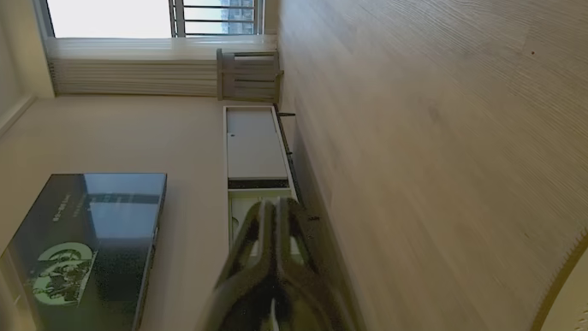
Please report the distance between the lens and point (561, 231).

roughly 0.66 metres

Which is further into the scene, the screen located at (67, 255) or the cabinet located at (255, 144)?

the cabinet

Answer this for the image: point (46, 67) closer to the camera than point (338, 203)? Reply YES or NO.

NO

